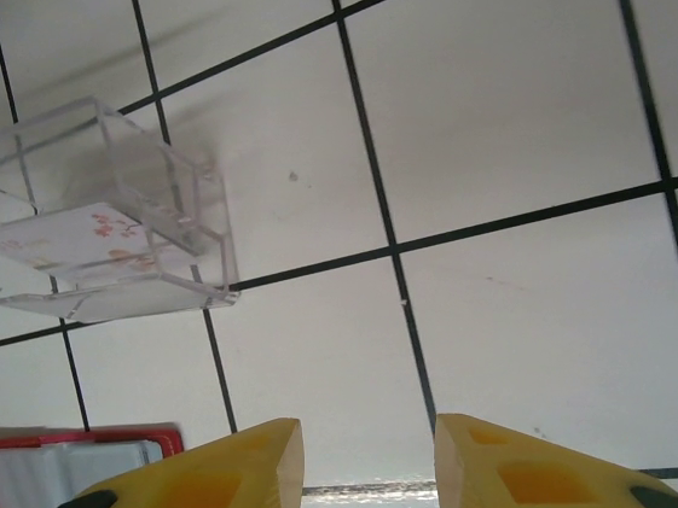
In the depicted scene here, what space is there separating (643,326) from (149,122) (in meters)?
0.235

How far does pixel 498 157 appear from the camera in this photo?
17.9cm

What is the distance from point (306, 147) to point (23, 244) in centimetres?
13.4

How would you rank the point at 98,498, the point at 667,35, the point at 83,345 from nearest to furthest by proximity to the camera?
the point at 98,498 < the point at 667,35 < the point at 83,345

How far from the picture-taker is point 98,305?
0.236 metres

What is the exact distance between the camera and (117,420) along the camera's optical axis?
262 mm

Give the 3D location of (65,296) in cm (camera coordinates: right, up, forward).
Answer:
(-13.2, -2.1, 23.4)

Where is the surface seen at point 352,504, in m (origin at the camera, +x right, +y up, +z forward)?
(0.006, -0.113, 0.210)

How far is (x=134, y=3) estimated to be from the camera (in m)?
0.240

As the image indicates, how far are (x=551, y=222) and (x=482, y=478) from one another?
0.431 ft

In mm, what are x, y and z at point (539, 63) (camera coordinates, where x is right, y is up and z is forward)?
(73, 69, 171)

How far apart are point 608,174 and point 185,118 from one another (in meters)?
0.185

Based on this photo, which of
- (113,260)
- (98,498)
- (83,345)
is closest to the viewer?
(98,498)

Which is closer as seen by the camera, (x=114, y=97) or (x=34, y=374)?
(x=114, y=97)

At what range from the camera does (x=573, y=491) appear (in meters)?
0.063

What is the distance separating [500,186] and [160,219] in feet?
0.466

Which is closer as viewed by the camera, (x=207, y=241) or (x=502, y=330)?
(x=502, y=330)

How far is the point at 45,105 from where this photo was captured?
10.56 inches

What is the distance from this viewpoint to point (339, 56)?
0.659 feet

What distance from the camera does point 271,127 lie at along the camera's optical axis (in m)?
0.215

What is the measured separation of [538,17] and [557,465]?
0.161 m

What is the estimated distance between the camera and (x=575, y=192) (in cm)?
16.9

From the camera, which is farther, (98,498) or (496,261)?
(496,261)
